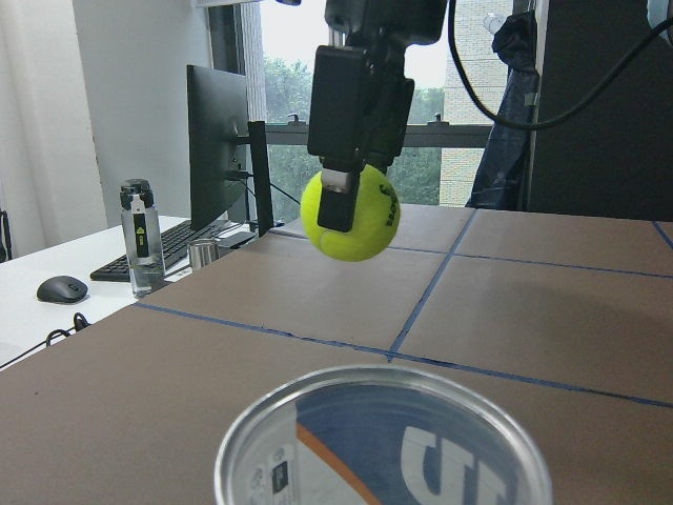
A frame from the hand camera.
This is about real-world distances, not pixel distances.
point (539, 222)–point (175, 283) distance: 82.3 centimetres
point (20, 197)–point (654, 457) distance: 259.3 centimetres
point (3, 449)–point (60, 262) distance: 90.2 centimetres
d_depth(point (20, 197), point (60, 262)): 105.2 centimetres
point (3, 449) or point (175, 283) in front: Point (3, 449)
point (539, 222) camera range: 114.3 centimetres
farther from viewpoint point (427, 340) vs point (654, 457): Point (427, 340)
